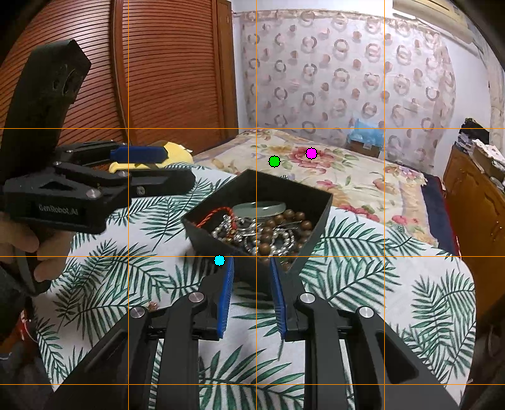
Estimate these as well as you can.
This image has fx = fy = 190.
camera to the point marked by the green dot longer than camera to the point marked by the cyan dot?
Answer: yes
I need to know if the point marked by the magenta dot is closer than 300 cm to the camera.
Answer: yes
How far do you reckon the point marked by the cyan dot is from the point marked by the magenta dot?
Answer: Somewhere around 110.3 cm.
